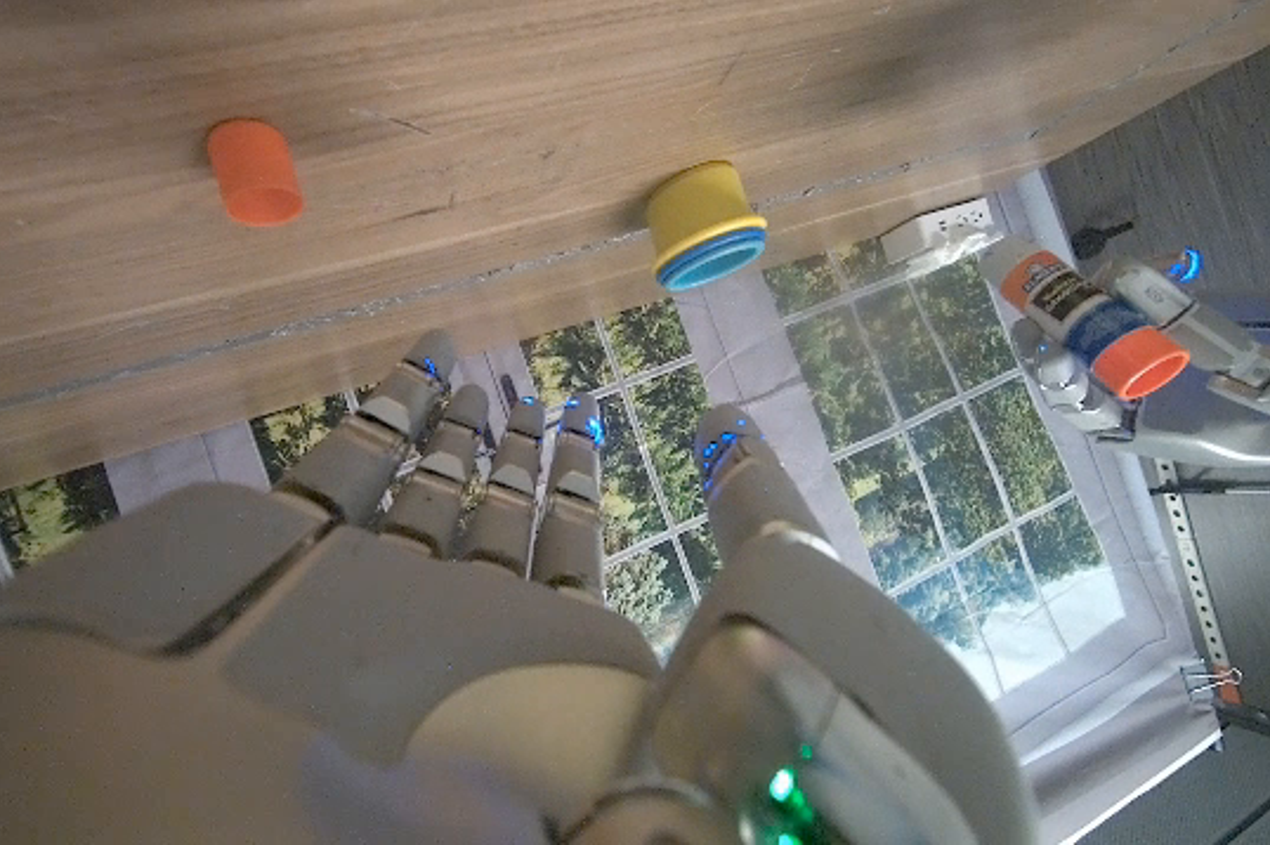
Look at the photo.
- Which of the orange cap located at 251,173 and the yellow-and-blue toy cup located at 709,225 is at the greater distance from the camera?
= yellow-and-blue toy cup
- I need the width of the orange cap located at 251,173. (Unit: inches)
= 1.0
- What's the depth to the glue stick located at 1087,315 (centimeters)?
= 25.4
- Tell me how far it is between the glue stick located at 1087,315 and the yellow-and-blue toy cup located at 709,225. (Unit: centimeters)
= 19.7
